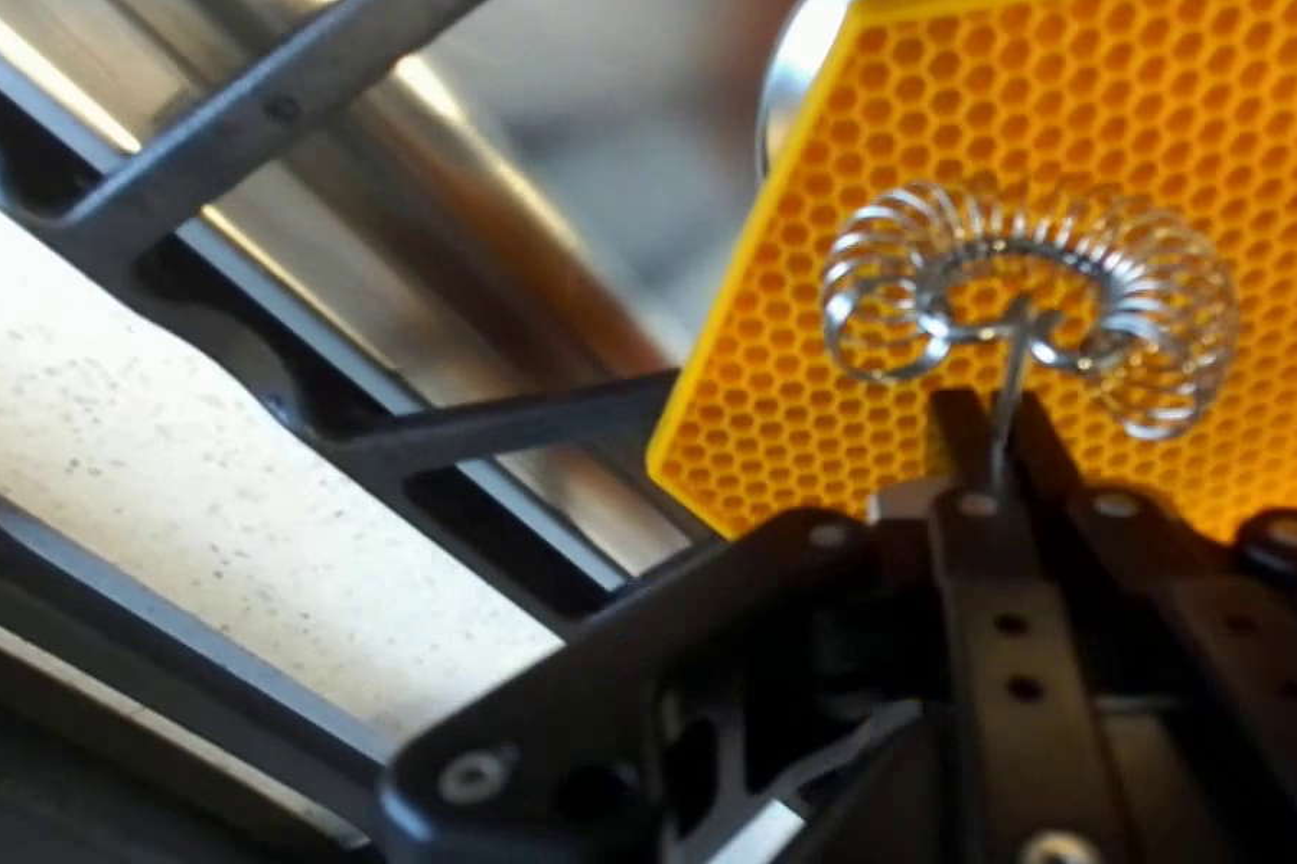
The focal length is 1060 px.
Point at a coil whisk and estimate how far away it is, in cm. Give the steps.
Location: (934, 241)
Endpoints: (823, 273), (1236, 330)
Size in pixels = √((1236 − 823)² + (330 − 273)²) = 417 px
Actual size ≈ 6.6 cm
Distance = focal length × actual size / size in pixels = 1060 × 6.6 / 417 = 16.8 cm
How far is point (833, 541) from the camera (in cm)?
11.8
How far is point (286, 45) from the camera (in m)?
0.159
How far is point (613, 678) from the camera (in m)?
0.097
